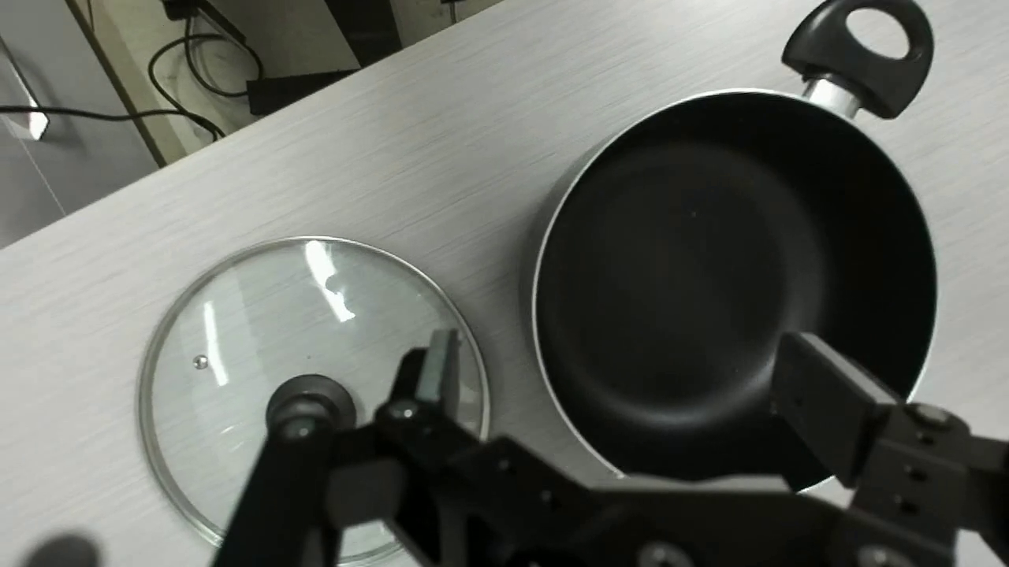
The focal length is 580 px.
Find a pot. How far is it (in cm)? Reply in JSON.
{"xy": [730, 233], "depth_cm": 42.4}
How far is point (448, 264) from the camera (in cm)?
42.7
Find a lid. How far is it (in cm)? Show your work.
Position in the image: (313, 305)
Endpoints: (141, 433), (454, 306)
Size in the image = √((454 − 141)² + (433 − 306)²) = 338 px
Physical size ≈ 24.0 cm
Depth = focal length × physical size / size in the image = 580 × 24.0 / 338 = 41.2 cm
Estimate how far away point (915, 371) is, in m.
0.347
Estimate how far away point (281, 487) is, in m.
0.093
